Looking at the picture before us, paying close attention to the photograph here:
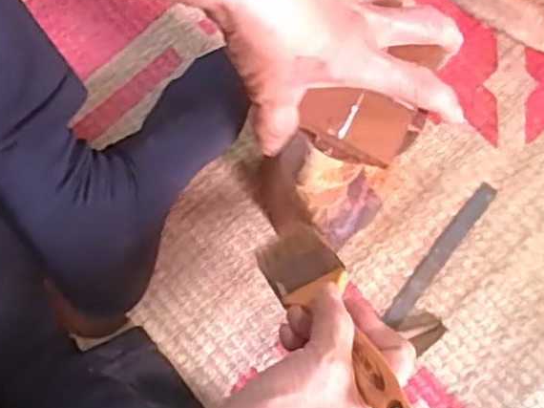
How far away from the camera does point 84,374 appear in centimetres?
46.1

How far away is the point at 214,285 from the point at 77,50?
0.684 ft

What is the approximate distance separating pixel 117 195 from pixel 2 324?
10.7cm

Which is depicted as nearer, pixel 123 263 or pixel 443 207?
pixel 123 263

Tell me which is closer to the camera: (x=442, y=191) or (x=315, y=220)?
(x=315, y=220)

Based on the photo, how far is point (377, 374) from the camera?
403mm

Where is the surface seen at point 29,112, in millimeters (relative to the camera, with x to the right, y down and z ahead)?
(-142, -54, 418)

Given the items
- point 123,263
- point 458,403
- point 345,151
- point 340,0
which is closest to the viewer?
point 340,0

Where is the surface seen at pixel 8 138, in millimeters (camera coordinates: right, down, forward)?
(-153, -38, 414)

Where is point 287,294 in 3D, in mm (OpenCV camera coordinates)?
(9, 57, 469)

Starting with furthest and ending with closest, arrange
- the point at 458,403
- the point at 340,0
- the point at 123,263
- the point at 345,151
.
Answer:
1. the point at 458,403
2. the point at 123,263
3. the point at 345,151
4. the point at 340,0

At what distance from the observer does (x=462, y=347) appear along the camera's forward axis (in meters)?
0.550

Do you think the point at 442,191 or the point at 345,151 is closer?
the point at 345,151

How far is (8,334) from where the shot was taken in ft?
1.487

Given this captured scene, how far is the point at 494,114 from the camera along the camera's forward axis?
0.592m

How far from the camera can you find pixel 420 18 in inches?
15.28

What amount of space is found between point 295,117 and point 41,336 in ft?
0.722

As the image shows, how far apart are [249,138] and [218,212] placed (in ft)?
0.203

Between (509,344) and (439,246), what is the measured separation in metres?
0.085

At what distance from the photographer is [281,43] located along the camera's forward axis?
32.1 cm

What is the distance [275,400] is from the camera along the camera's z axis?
1.250 feet

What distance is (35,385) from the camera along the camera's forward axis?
44.7 cm

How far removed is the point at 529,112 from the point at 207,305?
11.70 inches
